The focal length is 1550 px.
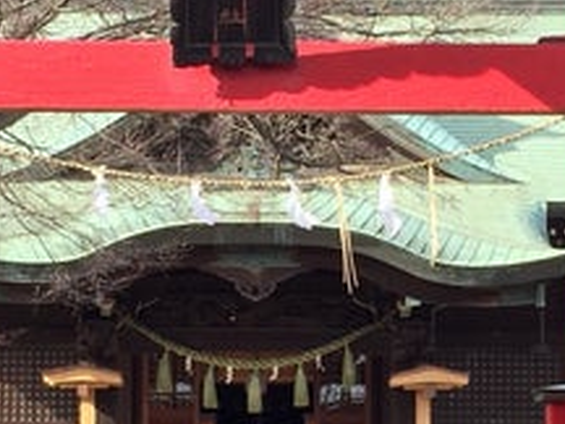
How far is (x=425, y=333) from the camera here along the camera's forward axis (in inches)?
601

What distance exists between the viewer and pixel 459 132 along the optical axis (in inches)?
677

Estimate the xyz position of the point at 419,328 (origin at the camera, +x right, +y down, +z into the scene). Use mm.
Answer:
(1355, 1148, 15262)

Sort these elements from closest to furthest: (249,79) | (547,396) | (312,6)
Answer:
(249,79) → (547,396) → (312,6)

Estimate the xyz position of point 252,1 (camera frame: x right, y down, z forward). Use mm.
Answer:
(-120, -840, 6221)

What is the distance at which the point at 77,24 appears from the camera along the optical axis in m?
15.1

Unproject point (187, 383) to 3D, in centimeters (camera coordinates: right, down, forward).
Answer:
(-97, 175, 1580)

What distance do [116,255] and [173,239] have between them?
0.53 meters

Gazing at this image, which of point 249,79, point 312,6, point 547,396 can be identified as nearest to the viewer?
point 249,79

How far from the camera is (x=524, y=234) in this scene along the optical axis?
14.9 meters

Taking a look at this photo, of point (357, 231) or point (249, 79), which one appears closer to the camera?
point (249, 79)

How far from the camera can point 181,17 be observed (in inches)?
243

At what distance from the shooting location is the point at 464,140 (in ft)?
55.9

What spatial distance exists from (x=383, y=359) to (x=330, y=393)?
810mm

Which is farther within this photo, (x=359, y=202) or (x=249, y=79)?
(x=359, y=202)

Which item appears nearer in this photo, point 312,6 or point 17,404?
point 312,6

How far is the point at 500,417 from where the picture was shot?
15348mm

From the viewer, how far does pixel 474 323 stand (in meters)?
15.6

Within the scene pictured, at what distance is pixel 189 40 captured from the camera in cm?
618

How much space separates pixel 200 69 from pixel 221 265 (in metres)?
7.76

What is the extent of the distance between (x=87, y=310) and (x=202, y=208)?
7.96 metres

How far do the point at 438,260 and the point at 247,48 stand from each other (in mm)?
8003

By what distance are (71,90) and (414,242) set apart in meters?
8.29
